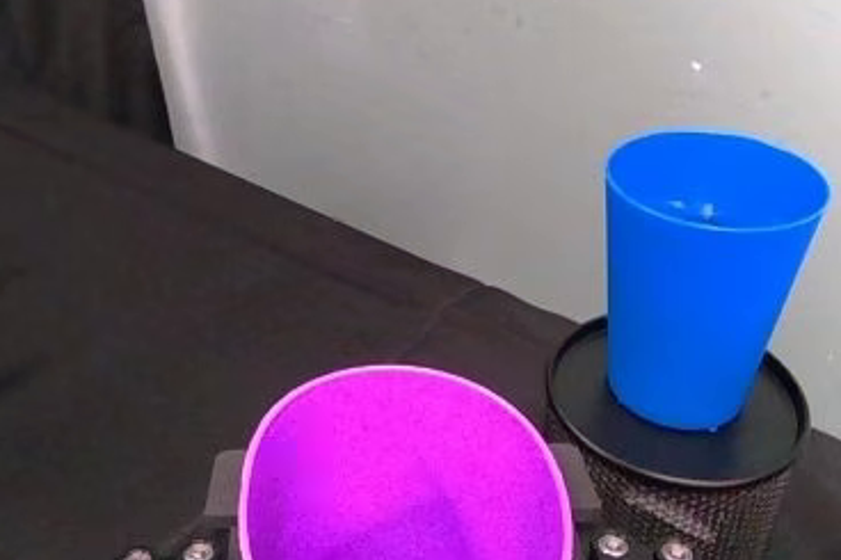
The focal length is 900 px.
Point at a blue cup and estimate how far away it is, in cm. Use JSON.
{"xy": [691, 282], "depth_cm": 25.5}
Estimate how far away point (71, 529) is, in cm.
37.9
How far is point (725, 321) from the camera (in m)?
0.26
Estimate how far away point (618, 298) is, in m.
0.28
